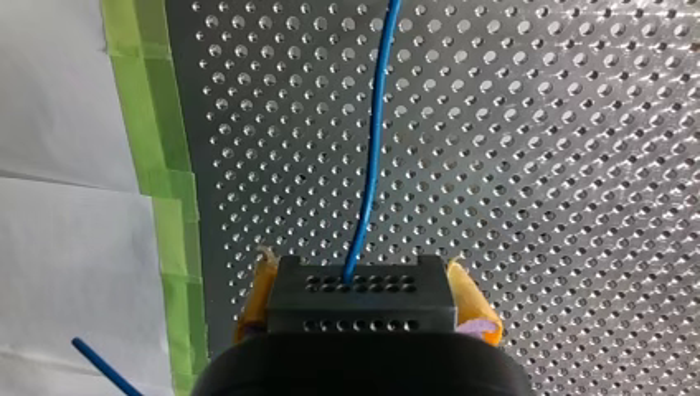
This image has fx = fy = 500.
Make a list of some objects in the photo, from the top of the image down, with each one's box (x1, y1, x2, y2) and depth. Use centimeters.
green tape strip: [102, 0, 208, 394], 37.2 cm
white paper sheet: [0, 0, 139, 193], 41.2 cm
white paper sheet: [0, 178, 172, 394], 48.9 cm

